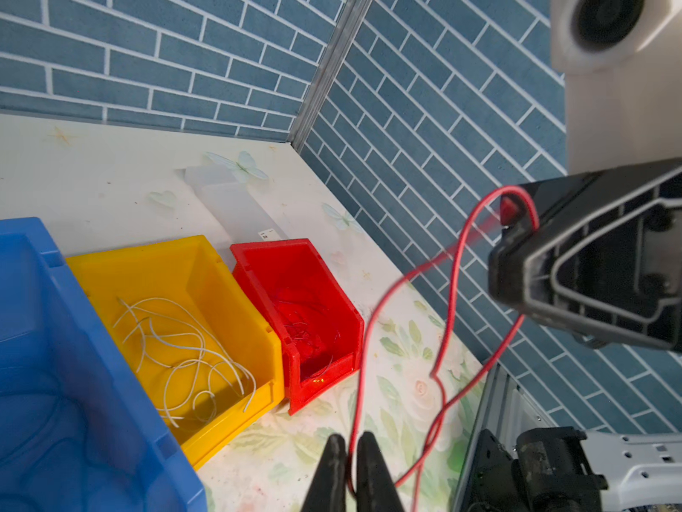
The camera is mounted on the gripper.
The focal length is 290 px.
which is deeper the spot at (x=368, y=148) or the spot at (x=195, y=349)
=> Of the two, the spot at (x=368, y=148) and the spot at (x=195, y=349), the farther is the spot at (x=368, y=148).
The spot at (x=368, y=148) to the spot at (x=193, y=54), how far (m)?
=> Taking depth into account, the spot at (x=368, y=148) and the spot at (x=193, y=54) are 0.367 meters apart.
From the camera, how far is the spot at (x=193, y=54) (m)?
=> From where the picture was taken, the spot at (x=193, y=54) is about 0.493 meters away.
For this image, is the spot at (x=355, y=264) less than 1 meter away from the camera?
=> Yes
